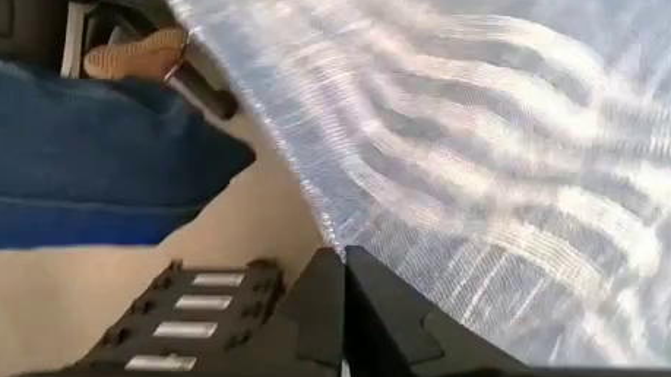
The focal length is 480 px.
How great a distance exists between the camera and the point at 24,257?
1337mm

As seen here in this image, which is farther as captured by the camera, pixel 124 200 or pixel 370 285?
pixel 124 200

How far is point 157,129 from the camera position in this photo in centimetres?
43.3

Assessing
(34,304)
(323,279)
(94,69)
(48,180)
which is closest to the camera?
(323,279)

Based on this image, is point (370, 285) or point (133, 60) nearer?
point (370, 285)

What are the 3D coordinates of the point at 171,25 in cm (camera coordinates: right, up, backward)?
(-35.1, 34.8, -98.7)

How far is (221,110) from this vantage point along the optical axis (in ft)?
3.330

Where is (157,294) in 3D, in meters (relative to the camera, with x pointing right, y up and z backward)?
(-0.158, -0.094, -0.405)

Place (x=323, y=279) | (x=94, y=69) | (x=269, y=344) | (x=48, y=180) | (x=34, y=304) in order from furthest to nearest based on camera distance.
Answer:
(x=34, y=304) → (x=94, y=69) → (x=48, y=180) → (x=323, y=279) → (x=269, y=344)

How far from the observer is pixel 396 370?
6.9cm

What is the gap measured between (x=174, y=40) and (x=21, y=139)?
0.557 meters

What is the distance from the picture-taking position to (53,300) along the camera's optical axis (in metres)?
1.369

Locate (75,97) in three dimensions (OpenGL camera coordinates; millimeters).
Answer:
(-226, 79, -394)

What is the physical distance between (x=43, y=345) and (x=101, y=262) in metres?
0.382

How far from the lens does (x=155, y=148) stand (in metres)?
0.430

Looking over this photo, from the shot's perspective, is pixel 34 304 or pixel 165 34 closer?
pixel 165 34

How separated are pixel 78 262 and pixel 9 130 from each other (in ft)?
3.642

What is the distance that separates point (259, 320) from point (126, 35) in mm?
839

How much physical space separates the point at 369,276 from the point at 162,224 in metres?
0.402

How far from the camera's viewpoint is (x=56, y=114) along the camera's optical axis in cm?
38.5

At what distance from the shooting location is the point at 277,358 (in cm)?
5.7

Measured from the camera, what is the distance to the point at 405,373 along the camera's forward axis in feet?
0.214
